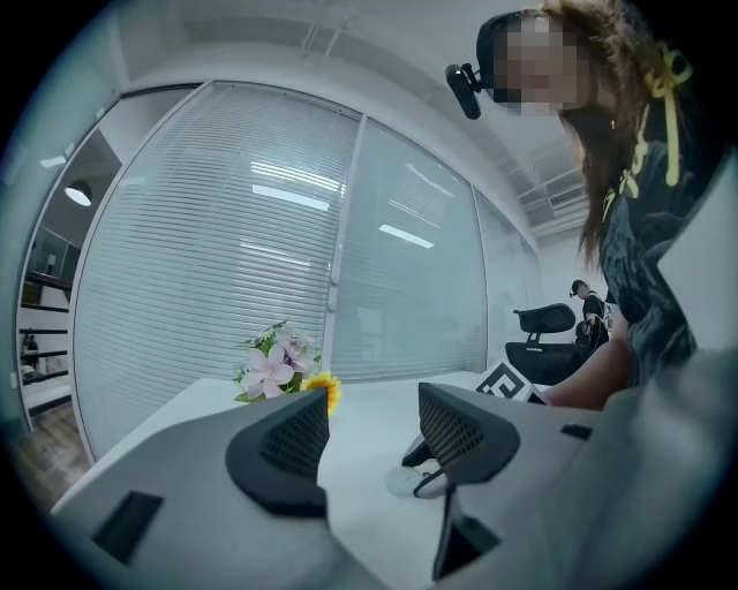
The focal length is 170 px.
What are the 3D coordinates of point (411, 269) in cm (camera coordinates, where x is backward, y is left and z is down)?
(-83.3, -20.2, -13.3)

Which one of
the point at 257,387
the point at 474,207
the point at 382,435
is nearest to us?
the point at 257,387

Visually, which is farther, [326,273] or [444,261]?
[444,261]

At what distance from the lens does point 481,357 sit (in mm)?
1018

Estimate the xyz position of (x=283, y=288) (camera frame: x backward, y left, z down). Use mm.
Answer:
(-585, 309, -27)

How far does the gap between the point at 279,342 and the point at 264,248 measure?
45.4 centimetres

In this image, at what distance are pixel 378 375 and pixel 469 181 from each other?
5.554 feet

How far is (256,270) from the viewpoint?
554 millimetres

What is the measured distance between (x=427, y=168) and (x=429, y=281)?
2.747 feet

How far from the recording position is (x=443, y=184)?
42.58 inches

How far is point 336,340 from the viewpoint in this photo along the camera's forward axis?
630mm

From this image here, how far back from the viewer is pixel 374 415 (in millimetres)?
414

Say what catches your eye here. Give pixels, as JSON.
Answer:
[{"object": "office chair", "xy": [549, 322]}, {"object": "tape measure", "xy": [413, 481]}]

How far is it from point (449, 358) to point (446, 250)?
62.7 centimetres

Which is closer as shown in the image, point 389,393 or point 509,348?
point 389,393

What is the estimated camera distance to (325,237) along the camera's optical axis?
67.7cm

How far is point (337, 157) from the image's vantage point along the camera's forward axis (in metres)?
0.749

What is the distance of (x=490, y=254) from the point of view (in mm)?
1233
